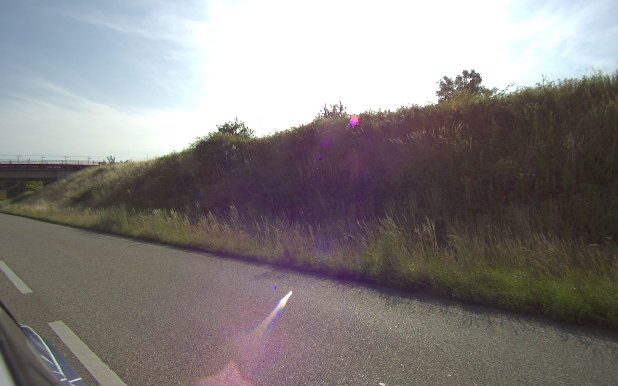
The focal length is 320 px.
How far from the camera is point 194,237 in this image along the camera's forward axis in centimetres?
1108

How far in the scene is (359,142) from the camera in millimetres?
14120

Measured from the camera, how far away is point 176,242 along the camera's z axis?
33.7 ft

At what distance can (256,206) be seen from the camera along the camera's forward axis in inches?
568

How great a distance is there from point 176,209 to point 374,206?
13140mm

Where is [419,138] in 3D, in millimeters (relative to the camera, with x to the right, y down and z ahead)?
(4504, -2026, 12541)

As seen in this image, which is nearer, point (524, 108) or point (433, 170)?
point (433, 170)

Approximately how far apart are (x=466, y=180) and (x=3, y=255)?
12982mm

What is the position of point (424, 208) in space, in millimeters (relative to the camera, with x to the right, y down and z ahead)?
(3615, 495, 9687)

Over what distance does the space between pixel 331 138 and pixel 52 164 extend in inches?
2358

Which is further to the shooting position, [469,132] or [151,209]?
[151,209]

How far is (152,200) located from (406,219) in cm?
1901

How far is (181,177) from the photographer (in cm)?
2203

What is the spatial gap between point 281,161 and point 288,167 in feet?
1.88

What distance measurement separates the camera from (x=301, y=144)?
17170 millimetres

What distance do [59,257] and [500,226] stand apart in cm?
1122

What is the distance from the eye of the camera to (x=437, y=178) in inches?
398

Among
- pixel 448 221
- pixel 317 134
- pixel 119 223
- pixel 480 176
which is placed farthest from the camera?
pixel 317 134

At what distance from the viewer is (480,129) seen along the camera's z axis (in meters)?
11.3

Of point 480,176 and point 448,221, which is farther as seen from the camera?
point 480,176

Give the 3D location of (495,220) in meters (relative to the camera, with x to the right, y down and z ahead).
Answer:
(4.62, 0.67, 7.75)

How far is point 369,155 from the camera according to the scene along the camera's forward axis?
13038mm

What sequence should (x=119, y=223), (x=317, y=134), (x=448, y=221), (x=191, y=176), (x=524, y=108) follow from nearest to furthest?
(x=448, y=221) → (x=524, y=108) → (x=119, y=223) → (x=317, y=134) → (x=191, y=176)
